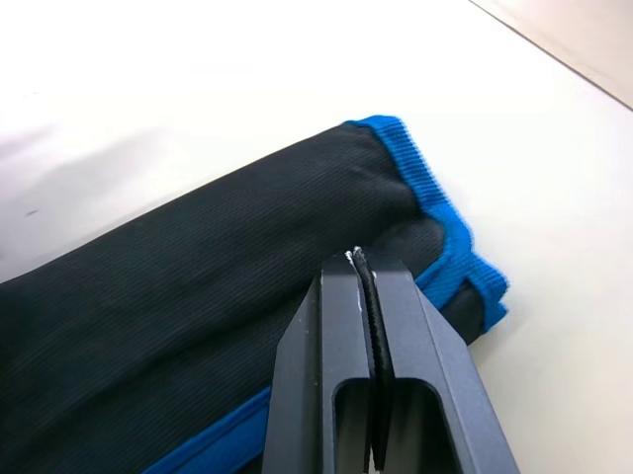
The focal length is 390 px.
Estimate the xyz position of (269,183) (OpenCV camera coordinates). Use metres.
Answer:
(-0.013, -0.014, 0.108)

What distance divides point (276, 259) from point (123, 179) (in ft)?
0.239

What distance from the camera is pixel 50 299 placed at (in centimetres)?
9.3

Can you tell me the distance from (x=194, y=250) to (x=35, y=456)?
5.3cm

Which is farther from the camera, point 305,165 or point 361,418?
point 305,165

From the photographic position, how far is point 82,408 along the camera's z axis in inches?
3.17

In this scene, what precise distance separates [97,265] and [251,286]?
0.040m

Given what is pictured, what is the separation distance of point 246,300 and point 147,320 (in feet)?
0.076

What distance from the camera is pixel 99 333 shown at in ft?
0.290

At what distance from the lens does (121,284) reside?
0.094 m

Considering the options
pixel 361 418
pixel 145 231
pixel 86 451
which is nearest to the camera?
pixel 361 418

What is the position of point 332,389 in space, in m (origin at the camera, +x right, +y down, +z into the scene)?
(0.002, 0.021, 0.053)

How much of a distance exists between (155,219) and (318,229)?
0.044 meters

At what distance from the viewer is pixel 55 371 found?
8.4cm

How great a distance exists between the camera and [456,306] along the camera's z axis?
9.6cm

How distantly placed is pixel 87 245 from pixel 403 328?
88 mm

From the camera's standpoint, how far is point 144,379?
3.30 inches

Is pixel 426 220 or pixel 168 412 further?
pixel 426 220

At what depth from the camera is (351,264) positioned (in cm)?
7.7

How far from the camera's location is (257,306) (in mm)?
94

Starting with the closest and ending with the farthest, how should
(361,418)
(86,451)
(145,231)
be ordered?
(361,418) < (86,451) < (145,231)

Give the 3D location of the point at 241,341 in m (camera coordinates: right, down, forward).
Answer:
(-0.018, 0.025, 0.091)
